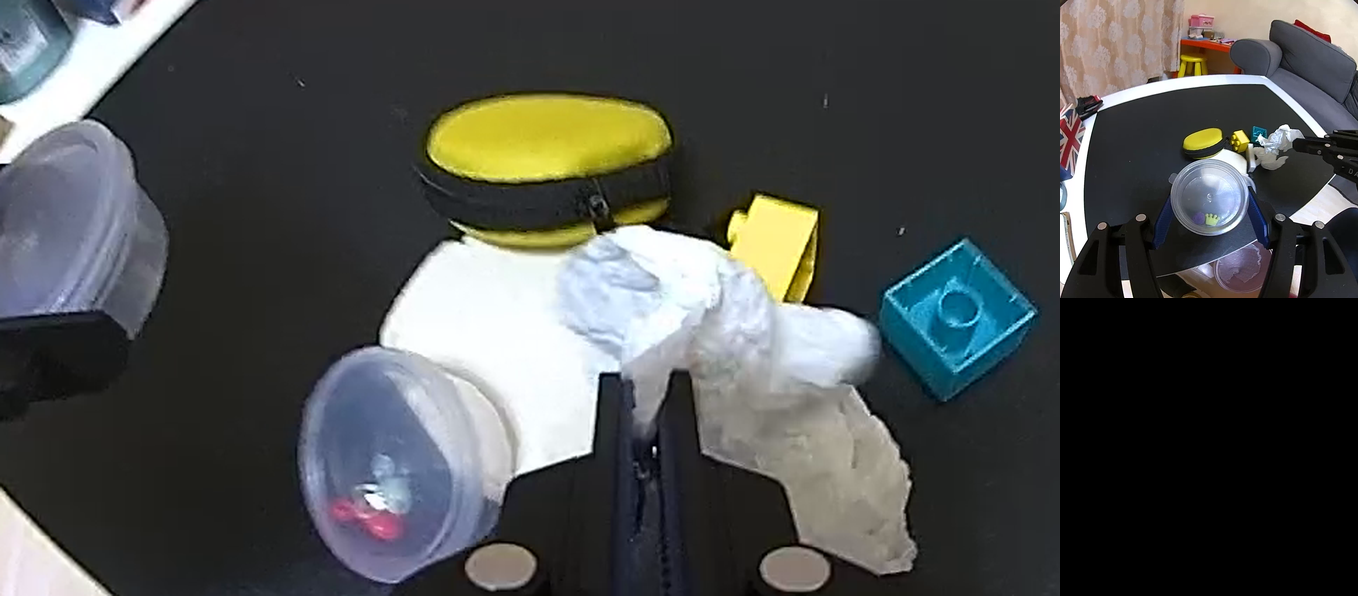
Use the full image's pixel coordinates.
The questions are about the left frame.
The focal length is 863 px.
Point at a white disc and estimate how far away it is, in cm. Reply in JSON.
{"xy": [478, 326], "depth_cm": 24.0}
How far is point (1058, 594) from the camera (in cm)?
18.9
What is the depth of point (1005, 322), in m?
0.225
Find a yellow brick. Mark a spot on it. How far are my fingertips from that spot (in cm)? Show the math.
Where the fingertips would meet: pixel (640, 425), depth ≈ 12.9 cm
Yellow brick: pixel (779, 242), depth ≈ 23.5 cm
Forward = object depth − fingertip depth = 23.5 − 12.9 = 10.6 cm
Right of the fingertips ≈ 3.9 cm
Down from the fingertips ≈ -2.1 cm
Distance = √(forward² + right² + down²) = √(10.6² + 3.9² + (-2.1)²) = 11.5 cm
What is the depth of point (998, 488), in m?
0.211
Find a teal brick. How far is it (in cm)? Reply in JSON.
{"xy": [954, 317], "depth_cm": 23.1}
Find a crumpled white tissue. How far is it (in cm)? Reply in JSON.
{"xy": [772, 386], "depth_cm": 13.9}
